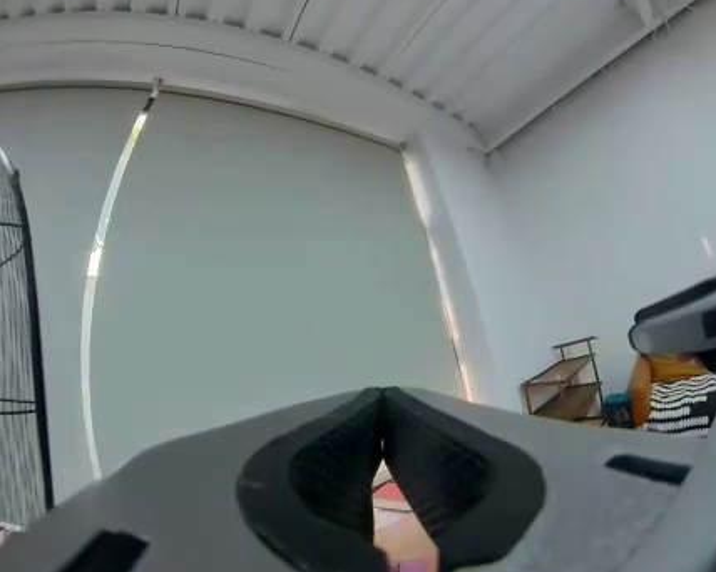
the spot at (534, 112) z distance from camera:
170 cm
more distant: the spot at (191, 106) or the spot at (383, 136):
the spot at (383, 136)
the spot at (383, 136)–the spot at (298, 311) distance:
154 cm
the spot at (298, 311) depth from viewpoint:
109 cm
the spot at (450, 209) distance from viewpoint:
157 cm
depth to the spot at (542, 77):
145 cm
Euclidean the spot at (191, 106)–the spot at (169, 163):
45 cm
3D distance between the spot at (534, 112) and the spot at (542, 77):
34 cm
